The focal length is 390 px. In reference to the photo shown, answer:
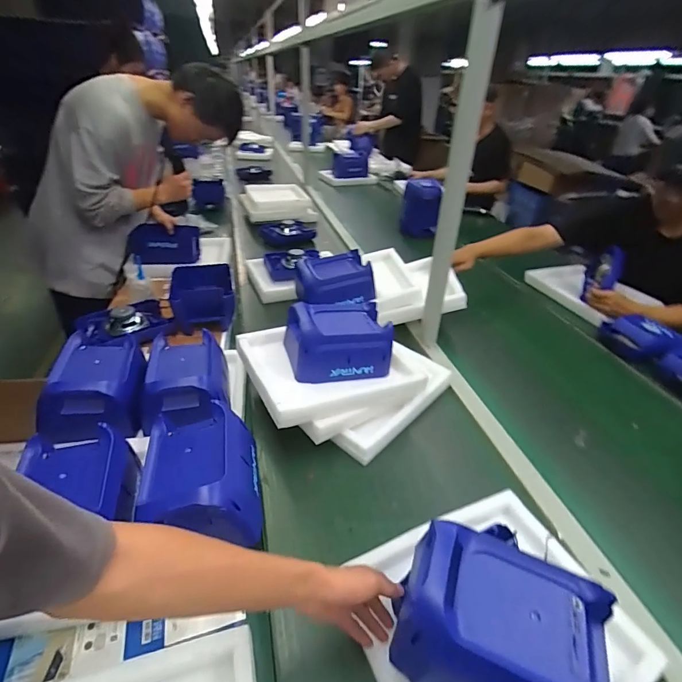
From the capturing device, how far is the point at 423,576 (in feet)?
1.44

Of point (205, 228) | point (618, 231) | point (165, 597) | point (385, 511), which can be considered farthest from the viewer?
point (205, 228)

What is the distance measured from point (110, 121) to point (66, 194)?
0.26m

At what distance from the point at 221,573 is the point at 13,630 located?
37.4cm

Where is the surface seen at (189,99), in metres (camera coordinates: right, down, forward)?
(-0.489, -0.780, 1.263)

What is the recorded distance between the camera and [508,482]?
28.94 inches

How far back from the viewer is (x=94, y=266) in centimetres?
138.4

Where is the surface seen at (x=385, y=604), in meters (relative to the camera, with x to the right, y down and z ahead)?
(0.061, 0.364, 0.542)

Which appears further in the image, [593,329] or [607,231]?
[607,231]

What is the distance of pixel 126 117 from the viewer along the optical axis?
3.938 feet

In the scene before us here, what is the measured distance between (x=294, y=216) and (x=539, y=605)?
186.3cm

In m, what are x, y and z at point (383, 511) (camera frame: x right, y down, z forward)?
(0.080, 0.324, 0.746)

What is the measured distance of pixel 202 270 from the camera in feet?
4.03

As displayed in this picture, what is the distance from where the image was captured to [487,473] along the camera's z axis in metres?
0.77

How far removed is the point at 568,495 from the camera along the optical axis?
921mm

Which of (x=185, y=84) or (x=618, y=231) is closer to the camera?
(x=185, y=84)

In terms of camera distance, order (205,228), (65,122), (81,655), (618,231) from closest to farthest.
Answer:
(81,655), (65,122), (618,231), (205,228)

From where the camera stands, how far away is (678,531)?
783 millimetres

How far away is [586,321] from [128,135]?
1567mm

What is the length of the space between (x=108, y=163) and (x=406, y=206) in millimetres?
1256

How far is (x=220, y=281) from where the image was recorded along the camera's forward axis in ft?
3.90

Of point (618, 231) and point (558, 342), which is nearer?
point (558, 342)

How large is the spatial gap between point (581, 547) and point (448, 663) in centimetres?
41.2
